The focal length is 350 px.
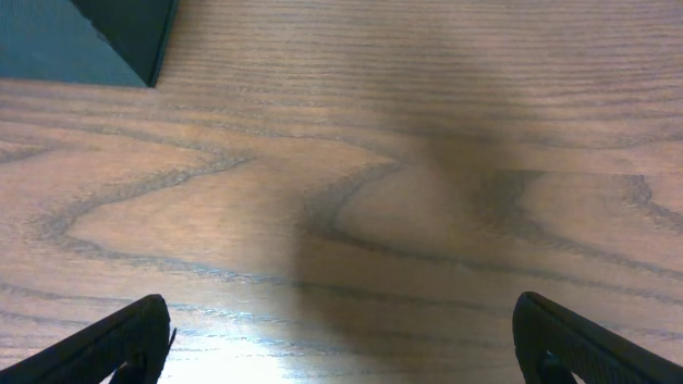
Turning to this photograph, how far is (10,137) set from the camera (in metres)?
0.196

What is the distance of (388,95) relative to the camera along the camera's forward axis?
207 mm

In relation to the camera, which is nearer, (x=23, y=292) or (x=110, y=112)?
(x=23, y=292)

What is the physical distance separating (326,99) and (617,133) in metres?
0.167

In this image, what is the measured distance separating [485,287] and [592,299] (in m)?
0.053

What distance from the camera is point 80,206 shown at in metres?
0.186

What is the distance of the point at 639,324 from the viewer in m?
0.173

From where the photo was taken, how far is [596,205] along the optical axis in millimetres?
189

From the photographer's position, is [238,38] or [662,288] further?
[238,38]

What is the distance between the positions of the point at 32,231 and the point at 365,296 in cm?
17.8

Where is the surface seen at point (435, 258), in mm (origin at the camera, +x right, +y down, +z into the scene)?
(48, 34, 181)

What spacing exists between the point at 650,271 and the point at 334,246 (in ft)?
0.527

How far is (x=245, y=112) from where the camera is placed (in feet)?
0.663

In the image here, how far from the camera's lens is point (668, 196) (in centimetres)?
19.1

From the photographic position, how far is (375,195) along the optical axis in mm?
190

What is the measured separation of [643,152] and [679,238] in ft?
0.159

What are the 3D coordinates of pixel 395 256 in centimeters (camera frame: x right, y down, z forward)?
(2.8, 3.3, 18.1)

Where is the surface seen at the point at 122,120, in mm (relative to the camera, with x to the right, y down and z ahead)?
(-126, -41, 200)

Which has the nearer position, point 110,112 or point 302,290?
point 302,290

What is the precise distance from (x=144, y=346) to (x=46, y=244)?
14.4 centimetres

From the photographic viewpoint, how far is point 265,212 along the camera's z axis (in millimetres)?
186
